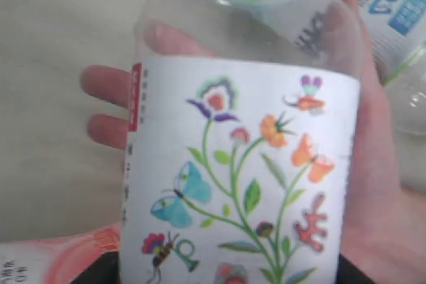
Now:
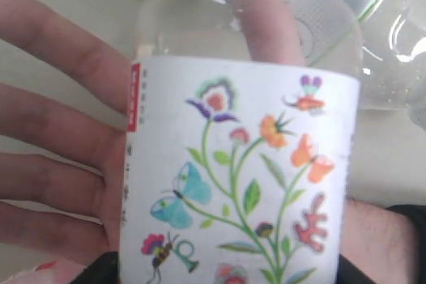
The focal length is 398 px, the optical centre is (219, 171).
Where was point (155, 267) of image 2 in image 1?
moved
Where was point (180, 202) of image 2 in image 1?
moved
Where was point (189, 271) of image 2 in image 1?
moved
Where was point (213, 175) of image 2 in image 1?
moved
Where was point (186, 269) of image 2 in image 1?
moved
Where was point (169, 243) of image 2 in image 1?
moved
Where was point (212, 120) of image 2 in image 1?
moved
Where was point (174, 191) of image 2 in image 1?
moved
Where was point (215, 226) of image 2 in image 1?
moved
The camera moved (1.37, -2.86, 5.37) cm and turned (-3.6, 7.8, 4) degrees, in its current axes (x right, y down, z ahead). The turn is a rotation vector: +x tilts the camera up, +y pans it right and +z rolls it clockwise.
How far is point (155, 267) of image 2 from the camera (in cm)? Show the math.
Match in image 1: it moved, so can't triangulate
Depth by eye ≈ 9.1 cm
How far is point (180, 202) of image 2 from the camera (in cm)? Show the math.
Match in image 1: it moved, so can't triangulate
Depth by eye ≈ 8.8 cm
